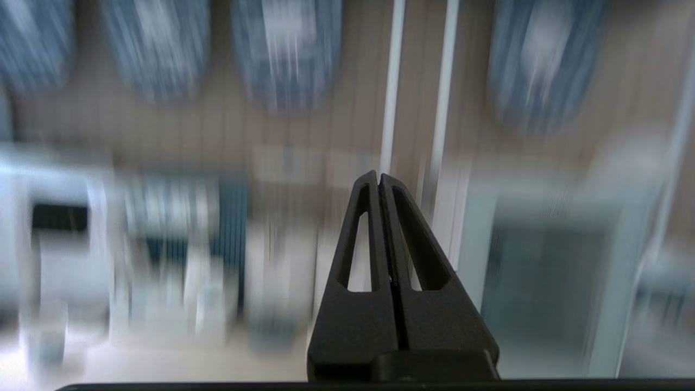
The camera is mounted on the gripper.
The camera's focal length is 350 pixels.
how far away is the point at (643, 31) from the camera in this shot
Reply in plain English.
I'd estimate 40.5 in.
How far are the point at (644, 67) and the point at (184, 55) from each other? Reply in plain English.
Straight line: 54.1 in.
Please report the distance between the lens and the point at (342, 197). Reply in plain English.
34.3 in or so.
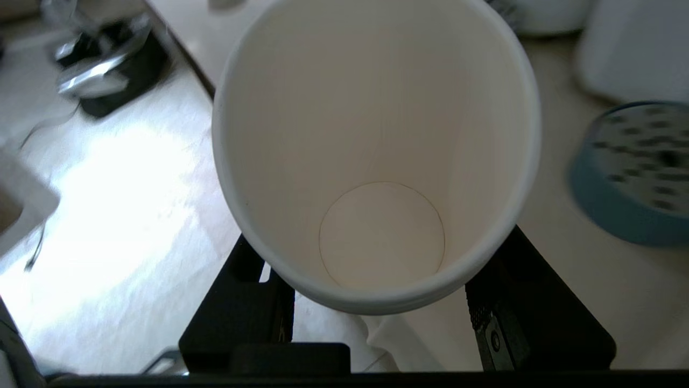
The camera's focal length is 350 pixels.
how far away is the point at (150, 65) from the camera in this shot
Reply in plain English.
I'd estimate 83.7 in.
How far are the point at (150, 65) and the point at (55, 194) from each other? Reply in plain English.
Straight line: 35.3 in.
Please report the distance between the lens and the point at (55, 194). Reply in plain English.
71.3 in or so.
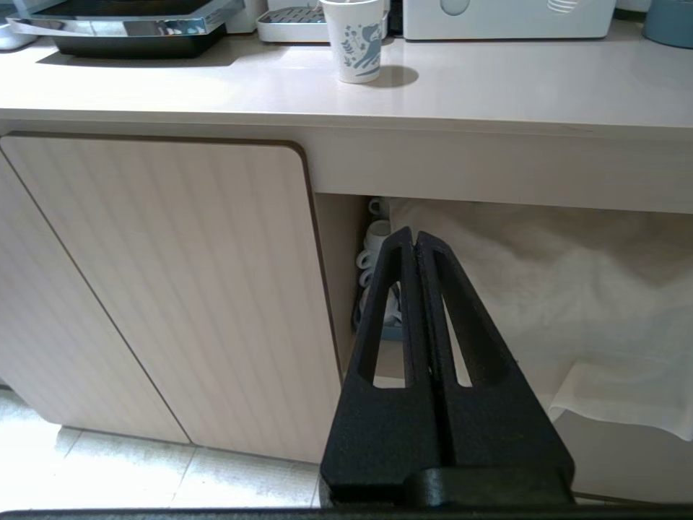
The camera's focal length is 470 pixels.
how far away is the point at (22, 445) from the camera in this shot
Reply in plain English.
I'd estimate 49.9 in.
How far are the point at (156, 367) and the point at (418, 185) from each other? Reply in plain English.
Straight line: 26.2 in.
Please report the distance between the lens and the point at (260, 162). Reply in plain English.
21.9 in or so.
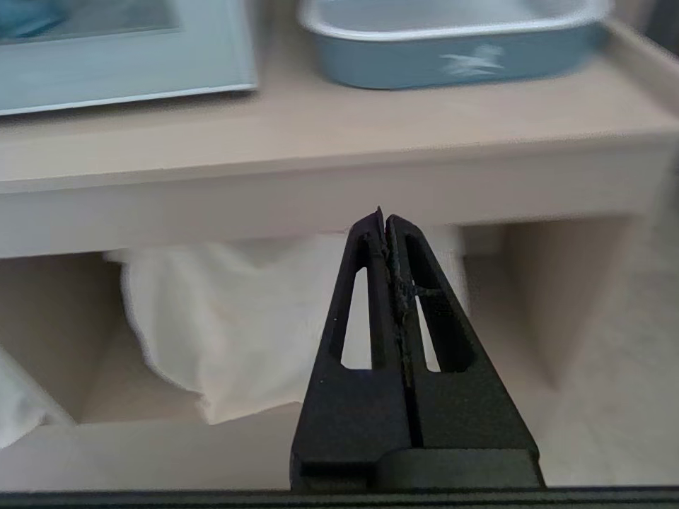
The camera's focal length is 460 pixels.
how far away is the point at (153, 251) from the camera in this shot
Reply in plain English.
I'd estimate 25.3 in.
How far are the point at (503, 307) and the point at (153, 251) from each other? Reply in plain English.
Straight line: 24.8 in.
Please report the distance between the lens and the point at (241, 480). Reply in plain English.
37.4 in or so.
